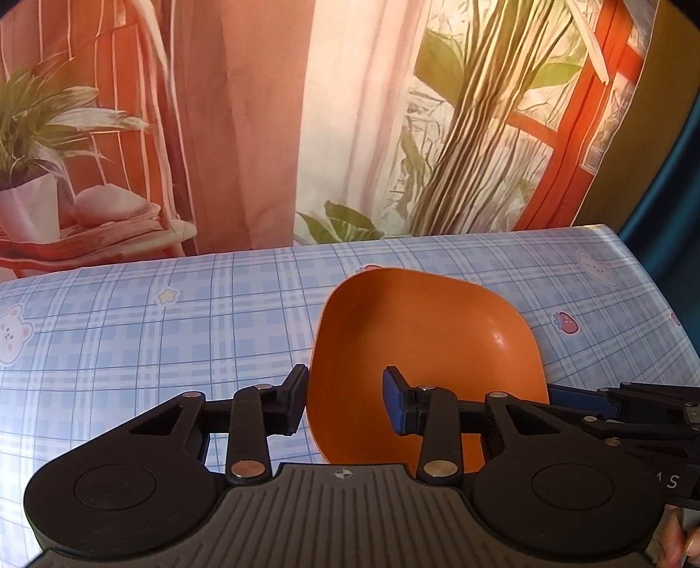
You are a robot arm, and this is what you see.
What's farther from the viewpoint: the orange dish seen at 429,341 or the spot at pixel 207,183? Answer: the spot at pixel 207,183
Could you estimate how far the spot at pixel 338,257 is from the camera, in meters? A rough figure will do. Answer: 0.27 m
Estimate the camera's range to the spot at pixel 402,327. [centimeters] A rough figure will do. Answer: 20 cm
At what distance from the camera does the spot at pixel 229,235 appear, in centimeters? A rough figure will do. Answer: 35 cm
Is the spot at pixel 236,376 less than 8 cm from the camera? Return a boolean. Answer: false
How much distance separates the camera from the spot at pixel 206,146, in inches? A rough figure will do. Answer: 10 in
